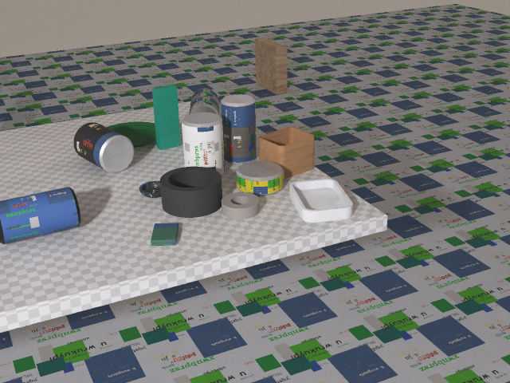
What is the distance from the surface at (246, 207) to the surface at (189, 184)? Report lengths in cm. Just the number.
14
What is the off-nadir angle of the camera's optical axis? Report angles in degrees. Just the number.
65
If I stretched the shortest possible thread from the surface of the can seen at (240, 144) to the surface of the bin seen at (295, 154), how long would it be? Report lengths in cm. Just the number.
3
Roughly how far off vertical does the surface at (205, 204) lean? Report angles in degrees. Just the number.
0
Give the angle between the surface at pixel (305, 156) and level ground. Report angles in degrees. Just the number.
90
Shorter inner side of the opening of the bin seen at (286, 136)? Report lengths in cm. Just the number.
7
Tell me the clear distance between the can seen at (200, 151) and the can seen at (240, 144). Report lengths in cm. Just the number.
3
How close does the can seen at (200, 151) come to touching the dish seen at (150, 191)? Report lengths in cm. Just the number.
5
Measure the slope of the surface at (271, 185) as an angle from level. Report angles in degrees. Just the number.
90
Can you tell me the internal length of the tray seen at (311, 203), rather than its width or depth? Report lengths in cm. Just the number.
11
